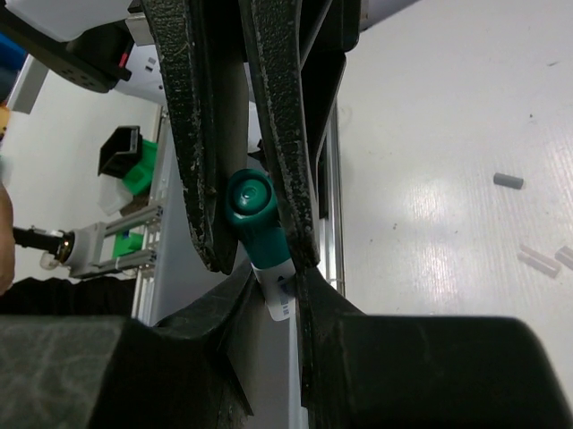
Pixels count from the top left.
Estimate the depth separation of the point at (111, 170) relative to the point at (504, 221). 30.3 inches
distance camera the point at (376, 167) 21.8 inches
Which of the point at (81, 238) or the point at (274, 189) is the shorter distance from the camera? the point at (274, 189)
